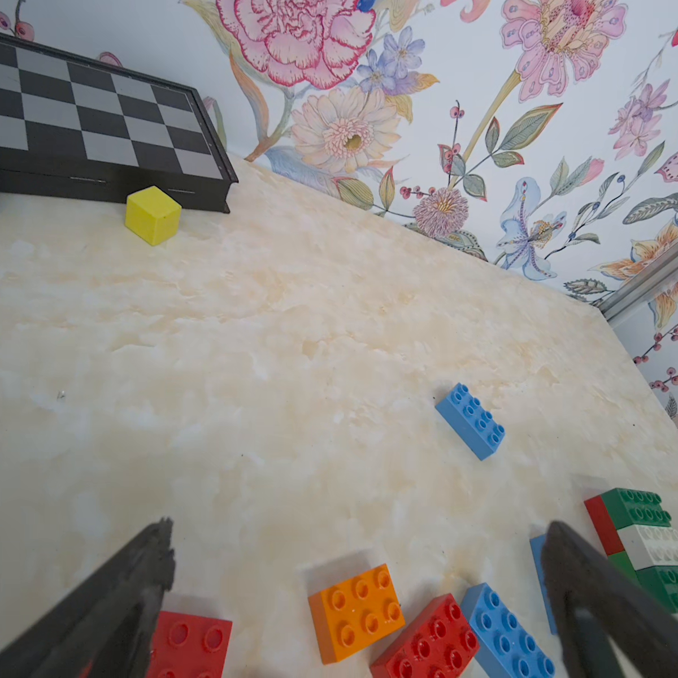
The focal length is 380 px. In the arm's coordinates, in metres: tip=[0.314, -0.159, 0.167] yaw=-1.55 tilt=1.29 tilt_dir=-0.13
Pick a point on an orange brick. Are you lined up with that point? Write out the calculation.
Orange brick: at (354, 611)
Where the gripper would land if it went straight down: (225, 633)
Gap right in the image: about 0.068 m
Gap up in the image: about 0.015 m
Image right, in the arm's axes = (cos(yaw), sin(yaw)) = (cos(-1.55), sin(-1.55)) = (0.021, -1.000)
Image up, in the arm's axes = (-sin(yaw), cos(yaw)) = (1.000, 0.021)
Move = gap right * image right + gap up * image up = 0.068 * (0.021, -1.000) + 0.015 * (1.000, 0.021) = (0.016, -0.068) m
New position = tip + move = (0.314, -0.159) + (0.016, -0.068) = (0.330, -0.227) m
Length of the move = sqrt(0.016^2 + (-0.068)^2) = 0.070 m
Lined up (within 0.02 m)? 0.070 >= 0.02, so no
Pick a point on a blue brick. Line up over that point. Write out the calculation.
Blue brick: at (471, 420)
Where the gripper would land if it went straight down: (225, 633)
Gap right in the image: about 0.186 m
Gap up in the image: about 0.163 m
Image right, in the arm's axes = (cos(yaw), sin(yaw)) = (cos(-1.55), sin(-1.55)) = (0.021, -1.000)
Image up, in the arm's axes = (-sin(yaw), cos(yaw)) = (1.000, 0.021)
Move = gap right * image right + gap up * image up = 0.186 * (0.021, -1.000) + 0.163 * (1.000, 0.021) = (0.167, -0.183) m
New position = tip + move = (0.314, -0.159) + (0.167, -0.183) = (0.481, -0.342) m
Length of the move = sqrt(0.167^2 + (-0.183)^2) = 0.248 m
Already lined up (within 0.02 m)? 0.248 >= 0.02, so no
